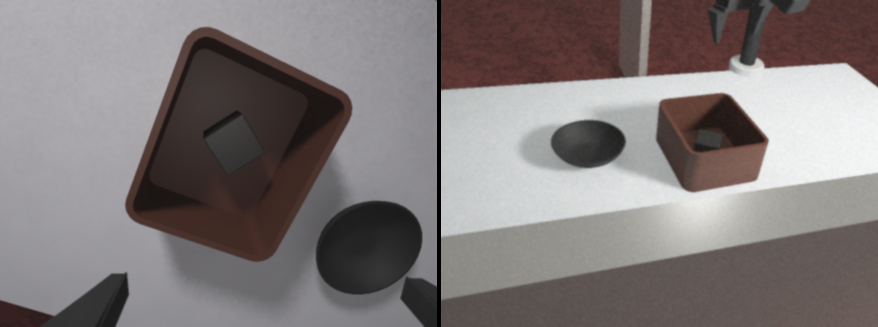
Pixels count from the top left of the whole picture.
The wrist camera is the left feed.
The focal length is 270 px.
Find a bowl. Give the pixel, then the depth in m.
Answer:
(368,247), 0.371 m

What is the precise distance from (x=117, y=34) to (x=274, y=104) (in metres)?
0.184

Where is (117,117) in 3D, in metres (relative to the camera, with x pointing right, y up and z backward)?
(-0.114, 0.052, -0.301)

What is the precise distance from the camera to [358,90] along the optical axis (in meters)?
0.310

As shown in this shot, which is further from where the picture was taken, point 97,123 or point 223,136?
point 97,123

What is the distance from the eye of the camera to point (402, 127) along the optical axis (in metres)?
0.326

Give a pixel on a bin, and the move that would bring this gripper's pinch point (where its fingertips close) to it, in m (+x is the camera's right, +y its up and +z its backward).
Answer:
[259, 187], offset (0.037, 0.008, -0.251)

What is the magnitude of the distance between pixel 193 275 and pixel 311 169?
0.754ft

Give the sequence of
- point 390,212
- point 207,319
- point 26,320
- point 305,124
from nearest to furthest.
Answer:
1. point 305,124
2. point 390,212
3. point 207,319
4. point 26,320

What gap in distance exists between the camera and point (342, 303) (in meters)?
0.403

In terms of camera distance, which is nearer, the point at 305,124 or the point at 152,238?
the point at 305,124

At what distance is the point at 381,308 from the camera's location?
1.350 feet

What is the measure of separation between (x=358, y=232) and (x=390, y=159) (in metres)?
0.106

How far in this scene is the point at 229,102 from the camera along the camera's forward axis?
0.988 ft

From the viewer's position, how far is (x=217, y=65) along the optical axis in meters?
0.289

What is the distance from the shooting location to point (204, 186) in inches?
12.97

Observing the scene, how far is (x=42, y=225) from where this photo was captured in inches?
13.14

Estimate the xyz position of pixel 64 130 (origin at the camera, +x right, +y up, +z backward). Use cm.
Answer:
(-17.4, 3.7, -30.1)

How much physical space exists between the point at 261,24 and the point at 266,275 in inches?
12.72
